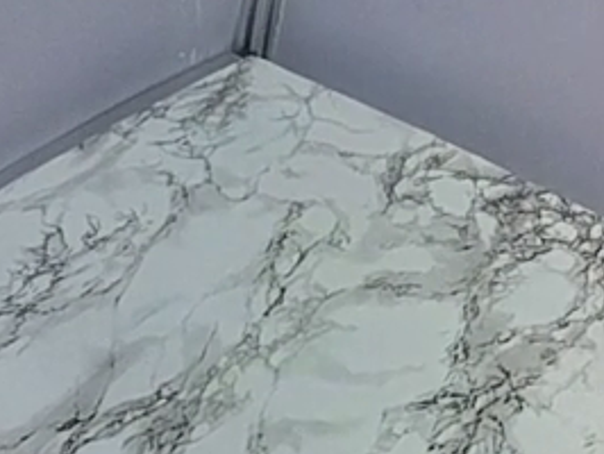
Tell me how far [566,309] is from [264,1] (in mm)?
447

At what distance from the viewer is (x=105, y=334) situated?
0.448 metres

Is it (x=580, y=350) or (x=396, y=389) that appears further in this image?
(x=580, y=350)

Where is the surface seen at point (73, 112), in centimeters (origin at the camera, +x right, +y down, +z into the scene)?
(-19.4, -9.8, 63.1)

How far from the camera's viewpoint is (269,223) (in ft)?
1.816

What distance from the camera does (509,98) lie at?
0.691 meters

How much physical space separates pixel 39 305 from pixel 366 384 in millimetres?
207

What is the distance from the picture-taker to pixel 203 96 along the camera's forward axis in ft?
2.236

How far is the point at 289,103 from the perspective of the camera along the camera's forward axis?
27.39 inches

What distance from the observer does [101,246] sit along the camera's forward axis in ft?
1.673

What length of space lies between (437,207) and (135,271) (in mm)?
246

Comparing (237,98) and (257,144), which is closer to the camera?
(257,144)

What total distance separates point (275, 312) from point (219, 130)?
214 millimetres

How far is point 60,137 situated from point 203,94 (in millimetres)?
136

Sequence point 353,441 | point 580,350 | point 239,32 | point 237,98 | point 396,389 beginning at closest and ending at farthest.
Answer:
point 353,441, point 396,389, point 580,350, point 237,98, point 239,32

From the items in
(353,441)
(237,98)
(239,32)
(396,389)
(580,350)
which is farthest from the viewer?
(239,32)

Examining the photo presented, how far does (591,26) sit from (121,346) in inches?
18.33

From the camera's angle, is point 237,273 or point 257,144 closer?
point 237,273

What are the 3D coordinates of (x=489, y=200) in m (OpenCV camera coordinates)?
(0.154, -0.023, 0.621)

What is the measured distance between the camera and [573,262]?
572mm

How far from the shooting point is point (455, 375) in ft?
1.512

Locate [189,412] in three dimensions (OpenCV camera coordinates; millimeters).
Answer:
(-63, 101, 413)

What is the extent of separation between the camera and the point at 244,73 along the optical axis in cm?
73.2
